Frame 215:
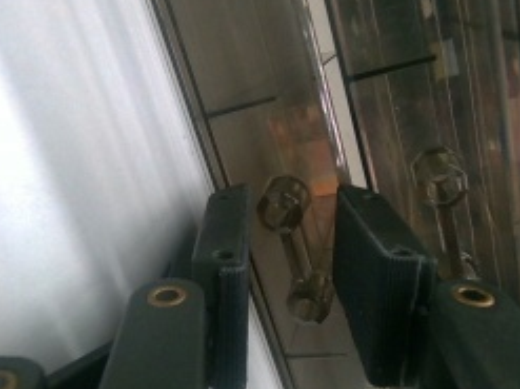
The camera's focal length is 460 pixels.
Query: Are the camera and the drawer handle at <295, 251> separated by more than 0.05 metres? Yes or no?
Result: Yes
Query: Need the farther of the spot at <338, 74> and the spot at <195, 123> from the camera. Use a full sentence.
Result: Of the spot at <338, 74> and the spot at <195, 123>, the one with the larger depth is the spot at <195, 123>.
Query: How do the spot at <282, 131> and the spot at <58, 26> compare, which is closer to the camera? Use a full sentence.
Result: Between the spot at <282, 131> and the spot at <58, 26>, the lens is nearest to the spot at <58, 26>.
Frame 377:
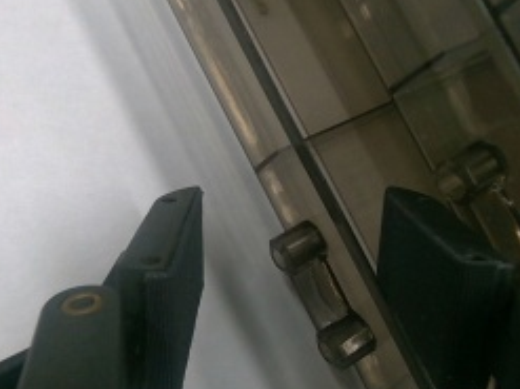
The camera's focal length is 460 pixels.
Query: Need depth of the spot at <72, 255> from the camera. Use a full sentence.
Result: In camera coordinates, the spot at <72, 255> has a depth of 0.112 metres.
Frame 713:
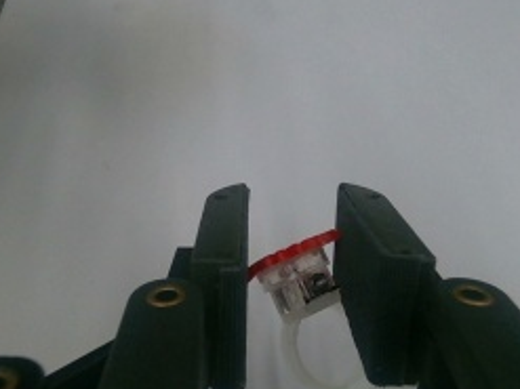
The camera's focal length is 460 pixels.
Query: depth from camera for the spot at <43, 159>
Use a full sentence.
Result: The distance from the camera to the spot at <43, 159> comes out to 0.171 metres.
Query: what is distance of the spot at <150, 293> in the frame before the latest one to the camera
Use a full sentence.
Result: The spot at <150, 293> in the frame before the latest one sits 0.068 metres from the camera.
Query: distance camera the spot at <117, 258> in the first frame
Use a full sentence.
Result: The spot at <117, 258> in the first frame sits 0.080 metres from the camera.
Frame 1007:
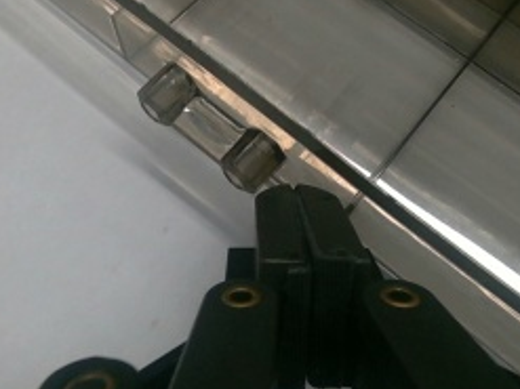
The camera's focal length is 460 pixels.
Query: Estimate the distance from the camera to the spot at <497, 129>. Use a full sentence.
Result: The range from the camera to the spot at <497, 129> is 0.129 metres.
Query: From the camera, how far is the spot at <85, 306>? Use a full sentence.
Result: Along the camera's viewing axis, the spot at <85, 306> is 0.103 metres out.
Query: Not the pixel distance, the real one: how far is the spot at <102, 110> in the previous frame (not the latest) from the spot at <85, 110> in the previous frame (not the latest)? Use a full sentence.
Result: Going straight from the spot at <102, 110> in the previous frame (not the latest) to the spot at <85, 110> in the previous frame (not the latest) covers 0.007 metres.
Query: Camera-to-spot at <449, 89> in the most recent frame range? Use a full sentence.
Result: As far as I can tell, the spot at <449, 89> in the most recent frame is 0.132 metres from the camera.
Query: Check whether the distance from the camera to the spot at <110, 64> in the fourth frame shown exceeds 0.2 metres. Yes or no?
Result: No
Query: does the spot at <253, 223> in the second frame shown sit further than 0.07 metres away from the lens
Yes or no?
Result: Yes
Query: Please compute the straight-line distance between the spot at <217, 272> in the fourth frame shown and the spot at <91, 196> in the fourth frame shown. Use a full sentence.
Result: The 3D distance between the spot at <217, 272> in the fourth frame shown and the spot at <91, 196> in the fourth frame shown comes to 0.036 metres.
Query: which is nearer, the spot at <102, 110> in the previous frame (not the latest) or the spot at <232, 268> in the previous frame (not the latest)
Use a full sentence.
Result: The spot at <102, 110> in the previous frame (not the latest) and the spot at <232, 268> in the previous frame (not the latest) differ in depth, and the closer of them is the spot at <232, 268> in the previous frame (not the latest).
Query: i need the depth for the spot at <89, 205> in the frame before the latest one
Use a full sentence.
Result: The distance from the camera to the spot at <89, 205> in the frame before the latest one is 0.161 metres.
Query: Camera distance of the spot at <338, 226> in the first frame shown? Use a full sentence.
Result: From the lens, the spot at <338, 226> in the first frame shown is about 0.089 metres away.
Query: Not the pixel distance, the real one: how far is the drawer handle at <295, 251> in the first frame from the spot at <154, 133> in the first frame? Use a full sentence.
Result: Measured point to point, the drawer handle at <295, 251> in the first frame and the spot at <154, 133> in the first frame are 0.039 metres apart.
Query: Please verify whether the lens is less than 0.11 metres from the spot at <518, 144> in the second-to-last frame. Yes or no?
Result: No
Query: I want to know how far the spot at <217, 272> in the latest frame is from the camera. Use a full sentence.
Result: Relative to the camera, the spot at <217, 272> in the latest frame sits at a depth of 0.109 metres.
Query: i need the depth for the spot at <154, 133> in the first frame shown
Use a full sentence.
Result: The camera sees the spot at <154, 133> in the first frame shown at a depth of 0.096 metres.
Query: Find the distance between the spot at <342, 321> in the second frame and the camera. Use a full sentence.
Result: The z-distance from the camera to the spot at <342, 321> in the second frame is 0.097 metres.
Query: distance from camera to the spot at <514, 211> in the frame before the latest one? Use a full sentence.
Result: From the lens, the spot at <514, 211> in the frame before the latest one is about 0.169 metres away.
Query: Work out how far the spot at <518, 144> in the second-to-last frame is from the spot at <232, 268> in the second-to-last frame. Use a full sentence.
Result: The distance separating the spot at <518, 144> in the second-to-last frame and the spot at <232, 268> in the second-to-last frame is roughly 0.163 metres.
